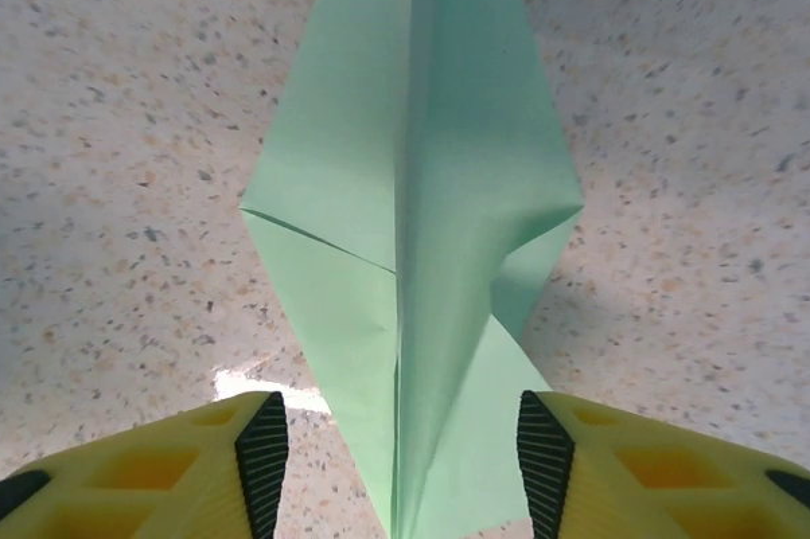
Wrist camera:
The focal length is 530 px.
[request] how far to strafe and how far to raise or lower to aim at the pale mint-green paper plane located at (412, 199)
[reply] right 0.1 inches, up 0.3 inches
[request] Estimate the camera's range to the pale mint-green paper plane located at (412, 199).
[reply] ~6.4 inches
